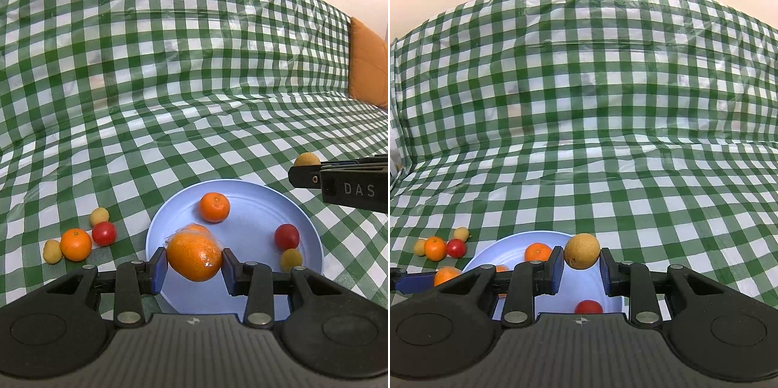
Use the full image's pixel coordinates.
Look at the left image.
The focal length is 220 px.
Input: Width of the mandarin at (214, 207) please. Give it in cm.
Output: about 3.8cm
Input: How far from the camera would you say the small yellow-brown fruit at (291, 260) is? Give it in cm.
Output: about 21.4cm
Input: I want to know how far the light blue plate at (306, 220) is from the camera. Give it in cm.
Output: about 24.9cm
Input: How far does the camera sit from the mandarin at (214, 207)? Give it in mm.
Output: about 256mm
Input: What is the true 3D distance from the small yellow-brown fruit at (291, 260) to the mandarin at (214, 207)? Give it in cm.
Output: about 10.5cm
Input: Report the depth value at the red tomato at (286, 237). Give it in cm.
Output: about 23.4cm
